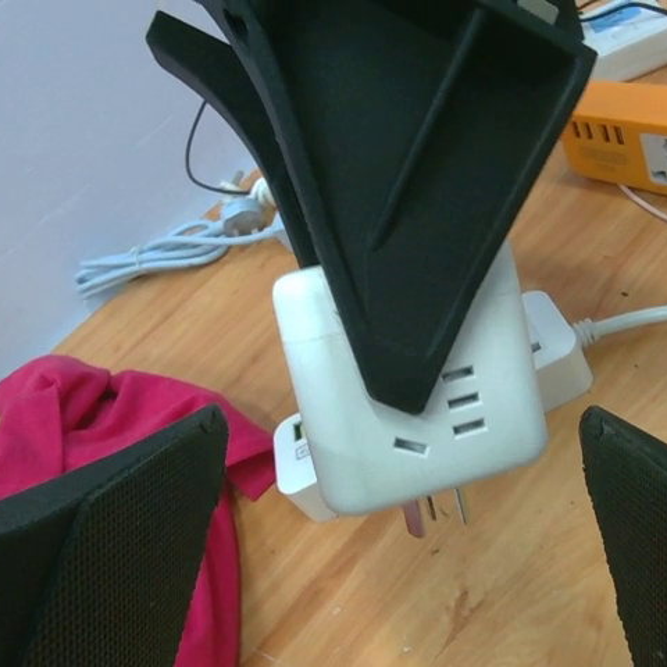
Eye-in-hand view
In the pointing direction, the distance still to close between the jaws and the red cloth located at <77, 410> is 3.9 inches.
Compared with the jaws, the red cloth is off to the left.
The straight-line distance between the gripper tips and the white adapter located at <392, 455> is 0.7 inches.
